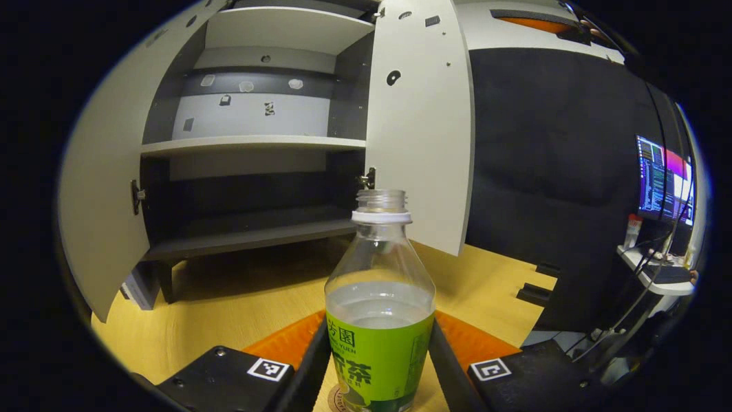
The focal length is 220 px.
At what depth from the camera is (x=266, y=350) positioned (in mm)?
79

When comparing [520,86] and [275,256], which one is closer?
[275,256]

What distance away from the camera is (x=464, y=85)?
0.804 ft

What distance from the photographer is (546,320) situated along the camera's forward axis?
852 mm

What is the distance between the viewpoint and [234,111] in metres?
0.49

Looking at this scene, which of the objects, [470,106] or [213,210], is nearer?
[470,106]

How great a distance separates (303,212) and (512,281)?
0.55 m

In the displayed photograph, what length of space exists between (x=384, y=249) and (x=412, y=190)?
0.26m

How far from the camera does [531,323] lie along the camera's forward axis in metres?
0.25

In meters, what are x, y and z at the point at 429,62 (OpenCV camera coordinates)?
(0.101, -0.279, 0.288)

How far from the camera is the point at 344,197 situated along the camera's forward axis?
0.56 meters

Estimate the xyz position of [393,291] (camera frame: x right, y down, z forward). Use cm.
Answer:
(1.3, 4.6, 9.6)

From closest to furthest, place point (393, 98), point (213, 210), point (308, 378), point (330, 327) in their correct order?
point (308, 378) < point (330, 327) < point (393, 98) < point (213, 210)

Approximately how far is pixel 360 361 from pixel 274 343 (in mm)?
46

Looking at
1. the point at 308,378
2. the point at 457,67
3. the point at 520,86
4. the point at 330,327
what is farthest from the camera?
the point at 520,86

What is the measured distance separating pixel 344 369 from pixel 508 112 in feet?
3.68

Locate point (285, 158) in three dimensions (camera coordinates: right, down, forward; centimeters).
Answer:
(-23.2, -15.6, 58.9)

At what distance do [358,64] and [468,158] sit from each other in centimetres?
47.0

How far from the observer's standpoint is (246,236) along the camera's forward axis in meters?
0.36

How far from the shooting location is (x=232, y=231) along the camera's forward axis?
37.9 centimetres

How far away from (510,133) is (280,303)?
108.4 centimetres

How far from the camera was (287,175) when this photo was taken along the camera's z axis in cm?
60.3

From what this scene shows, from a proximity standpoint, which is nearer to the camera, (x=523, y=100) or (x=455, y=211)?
(x=455, y=211)
